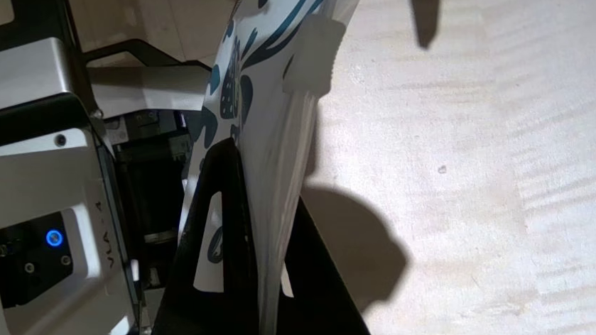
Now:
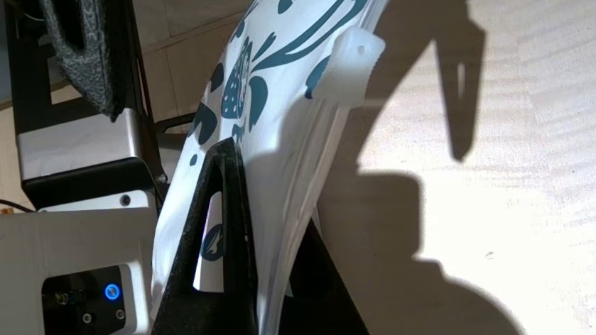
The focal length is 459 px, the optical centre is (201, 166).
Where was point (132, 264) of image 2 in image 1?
[77, 207]
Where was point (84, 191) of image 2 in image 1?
[11, 133]
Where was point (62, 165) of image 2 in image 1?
out of view
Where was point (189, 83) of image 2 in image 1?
[105, 9]
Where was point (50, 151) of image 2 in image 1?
out of view
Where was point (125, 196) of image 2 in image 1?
[59, 135]
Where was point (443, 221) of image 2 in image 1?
[399, 139]
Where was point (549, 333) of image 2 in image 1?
[492, 237]
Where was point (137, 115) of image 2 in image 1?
[65, 45]
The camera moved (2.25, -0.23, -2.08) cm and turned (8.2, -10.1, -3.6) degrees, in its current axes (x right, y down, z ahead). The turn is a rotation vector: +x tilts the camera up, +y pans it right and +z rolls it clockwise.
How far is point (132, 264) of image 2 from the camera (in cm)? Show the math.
Same point in image 1: (77, 207)
Lens distortion: small
With the camera's turn undone = (77, 207) rotated by (-8.2, 10.1, 3.6) degrees = (155, 267)
Shift in x = 155 - 132 = 23 px
Pixels from centre = 155 - 201 = -46 px
Depth = (focal length × move right - pixels from centre × move ahead) / shift = (459 × 2.25 - (-46) × (-2.08)) / 23 = (1032.75 - 95.68) / 23 = 937.07 / 23 = 40.7 cm
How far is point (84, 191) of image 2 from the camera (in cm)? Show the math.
Same point in image 1: (11, 133)
Lens distortion: small
With the camera's turn undone = (11, 133) rotated by (-8.2, 10.1, 3.6) degrees = (101, 190)
Shift in x = 101 - 84 = 17 px
Pixels from centre = 101 - 201 = -100 px
Depth = (focal length × move right - pixels from centre × move ahead) / shift = (459 × 2.25 - (-100) × (-2.08)) / 17 = (1032.75 - 208) / 17 = 824.75 / 17 = 48.5 cm
